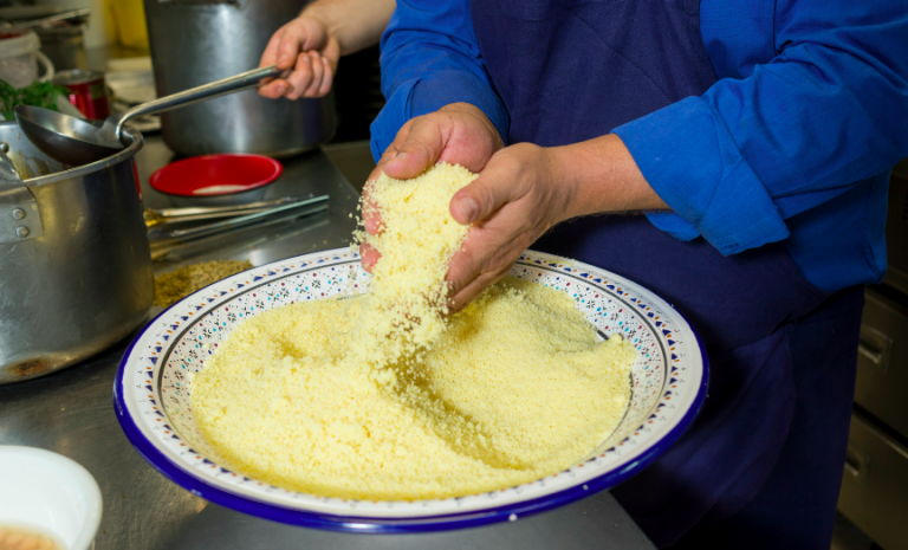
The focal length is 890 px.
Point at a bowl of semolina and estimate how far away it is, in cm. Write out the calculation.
Pixel: (408, 396)
Opposite edges: (115, 401), (706, 382)
Size in pixels = sqrt((706 - 115)**2 + (401 - 382)**2) = 591 px
Actual size ~ 45.6 cm
Depth = focal length * actual size / size in pixels = 890 * 45.6 / 591 = 68.7 cm
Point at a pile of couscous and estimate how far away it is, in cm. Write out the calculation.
Pixel: (412, 375)
Opposite edges: (192, 400), (631, 354)
Size in pixels = sqrt((631 - 192)**2 + (400 - 354)**2) = 441 px
Actual size ~ 34.9 cm
Depth = focal length * actual size / size in pixels = 890 * 34.9 / 441 = 70.4 cm
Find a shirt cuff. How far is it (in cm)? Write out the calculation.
Pixel: (702, 179)
Opposite edges: (646, 116), (761, 245)
Size in pixels = sqrt((761 - 646)**2 + (245 - 116)**2) = 173 px
Actual size ~ 13.4 cm
Depth = focal length * actual size / size in pixels = 890 * 13.4 / 173 = 68.9 cm
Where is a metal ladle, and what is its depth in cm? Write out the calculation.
Pixel: (105, 136)
Opposite edges: (32, 141), (283, 72)
Size in pixels = sqrt((283 - 32)**2 + (141 - 72)**2) = 260 px
Actual size ~ 26.2 cm
Depth = focal length * actual size / size in pixels = 890 * 26.2 / 260 = 89.7 cm
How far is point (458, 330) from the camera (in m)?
0.80
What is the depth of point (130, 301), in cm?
82.4
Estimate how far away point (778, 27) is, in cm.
72.3
